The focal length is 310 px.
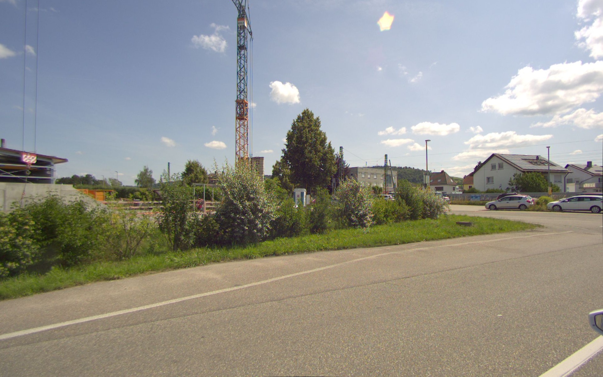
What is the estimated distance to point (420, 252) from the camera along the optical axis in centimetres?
898

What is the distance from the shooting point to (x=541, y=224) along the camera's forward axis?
56.2 ft

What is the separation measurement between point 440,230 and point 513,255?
5.05 metres

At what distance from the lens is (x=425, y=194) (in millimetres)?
22318

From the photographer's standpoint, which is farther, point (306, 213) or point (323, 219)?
point (323, 219)

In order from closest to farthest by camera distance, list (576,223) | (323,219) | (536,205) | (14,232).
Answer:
(14,232), (323,219), (576,223), (536,205)

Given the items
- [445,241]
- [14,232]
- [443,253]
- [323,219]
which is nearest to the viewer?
[14,232]

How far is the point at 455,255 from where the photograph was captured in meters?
8.38

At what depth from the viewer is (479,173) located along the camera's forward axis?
69.6 meters

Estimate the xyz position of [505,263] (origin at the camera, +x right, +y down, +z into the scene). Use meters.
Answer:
(4.73, 1.63, 7.26)

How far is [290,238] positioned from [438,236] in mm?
6225

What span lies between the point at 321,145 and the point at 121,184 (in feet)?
103

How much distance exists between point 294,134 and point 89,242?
1130 inches

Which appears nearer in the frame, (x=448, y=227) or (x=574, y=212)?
(x=448, y=227)

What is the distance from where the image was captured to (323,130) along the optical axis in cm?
3650

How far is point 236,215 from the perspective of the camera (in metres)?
9.93

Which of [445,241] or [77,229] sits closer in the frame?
[77,229]

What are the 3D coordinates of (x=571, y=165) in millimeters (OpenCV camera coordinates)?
(61885, -5693, 71446)

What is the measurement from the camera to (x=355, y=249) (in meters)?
9.66

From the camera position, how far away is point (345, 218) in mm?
15149

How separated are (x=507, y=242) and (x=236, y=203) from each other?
30.5 ft

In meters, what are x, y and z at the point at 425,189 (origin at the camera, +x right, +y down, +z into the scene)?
(8.91, -0.07, 22.60)

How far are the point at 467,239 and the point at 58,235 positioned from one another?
40.2 feet
